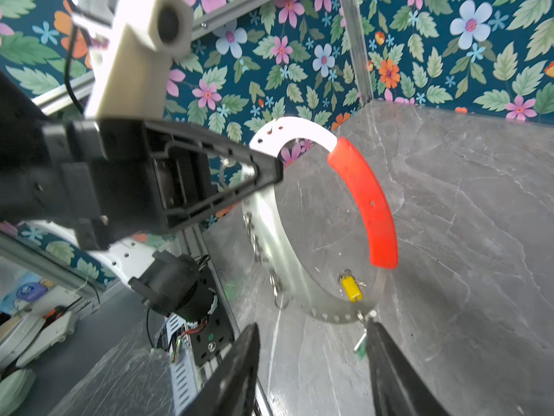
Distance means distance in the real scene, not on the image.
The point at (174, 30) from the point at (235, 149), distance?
Looks like 8.5 cm.
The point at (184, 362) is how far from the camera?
Roughly 44.7 cm.
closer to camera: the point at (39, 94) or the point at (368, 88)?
Closer: the point at (39, 94)
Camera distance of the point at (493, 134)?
Close to 44.7 cm.
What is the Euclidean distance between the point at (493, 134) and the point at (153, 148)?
63.8 cm or so.
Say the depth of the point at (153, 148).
The camera is 14.5 cm from the point at (153, 148).
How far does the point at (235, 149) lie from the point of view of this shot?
14.6 cm or so.
